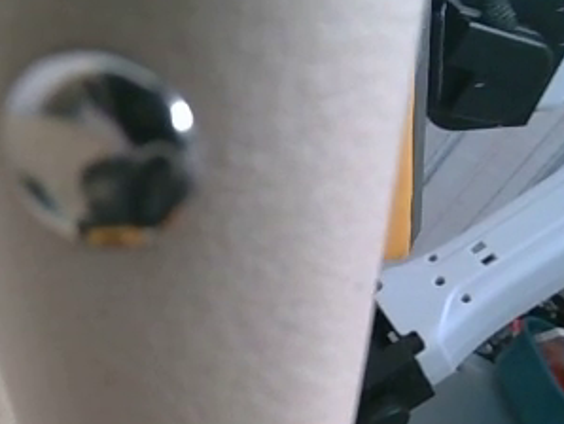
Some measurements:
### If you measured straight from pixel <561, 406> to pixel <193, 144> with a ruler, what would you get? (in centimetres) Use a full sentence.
The 3D distance between pixel <561, 406> and pixel <193, 144> comes to 77.7 cm.

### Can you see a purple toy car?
No

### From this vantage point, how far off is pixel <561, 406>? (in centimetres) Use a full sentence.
Seen from the camera, pixel <561, 406> lies at a depth of 73.8 cm.

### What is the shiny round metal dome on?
A pale, lightly textured surface

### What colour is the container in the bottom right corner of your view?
Teal

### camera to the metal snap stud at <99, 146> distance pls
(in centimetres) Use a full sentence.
Seen from the camera, the metal snap stud at <99, 146> lies at a depth of 3.8 cm.

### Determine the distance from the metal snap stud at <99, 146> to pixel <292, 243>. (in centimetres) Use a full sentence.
The distance from the metal snap stud at <99, 146> to pixel <292, 243> is 1.2 cm.

